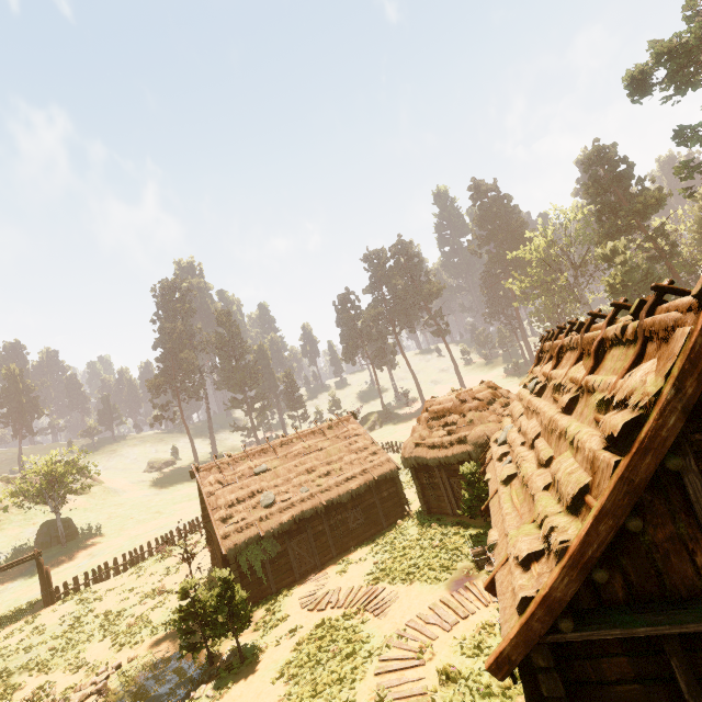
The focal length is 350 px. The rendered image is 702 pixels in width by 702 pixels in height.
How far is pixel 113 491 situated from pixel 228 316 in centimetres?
3849

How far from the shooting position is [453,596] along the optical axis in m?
12.9

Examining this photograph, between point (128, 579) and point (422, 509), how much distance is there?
74.3 feet

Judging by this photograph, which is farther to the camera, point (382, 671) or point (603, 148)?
point (603, 148)

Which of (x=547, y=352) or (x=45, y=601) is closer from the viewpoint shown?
(x=547, y=352)

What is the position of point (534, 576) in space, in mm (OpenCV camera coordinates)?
(3020, 3705, 5770)

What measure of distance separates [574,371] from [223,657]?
17.9 m

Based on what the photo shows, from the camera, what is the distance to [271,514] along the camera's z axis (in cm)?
2080

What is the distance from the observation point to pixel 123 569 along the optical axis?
27734 millimetres

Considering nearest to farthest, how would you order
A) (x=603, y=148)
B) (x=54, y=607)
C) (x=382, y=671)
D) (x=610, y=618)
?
(x=610, y=618) → (x=382, y=671) → (x=54, y=607) → (x=603, y=148)

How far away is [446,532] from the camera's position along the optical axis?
17.9 metres

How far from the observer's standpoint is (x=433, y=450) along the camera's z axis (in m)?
19.9

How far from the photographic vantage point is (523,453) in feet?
32.5

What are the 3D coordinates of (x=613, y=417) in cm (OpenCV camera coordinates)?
(410, 103, 547)

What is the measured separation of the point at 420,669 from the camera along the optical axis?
401 inches

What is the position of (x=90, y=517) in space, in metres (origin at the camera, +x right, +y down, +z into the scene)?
(-34.02, 21.70, 45.84)

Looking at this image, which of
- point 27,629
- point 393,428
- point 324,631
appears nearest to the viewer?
point 324,631

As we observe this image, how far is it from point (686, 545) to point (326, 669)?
38.0 feet

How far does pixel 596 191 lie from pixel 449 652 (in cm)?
4885

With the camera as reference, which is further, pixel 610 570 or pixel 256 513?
pixel 256 513

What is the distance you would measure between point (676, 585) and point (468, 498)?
1101 cm

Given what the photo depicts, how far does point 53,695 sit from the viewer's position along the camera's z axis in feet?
54.9

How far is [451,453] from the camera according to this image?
18.8 meters
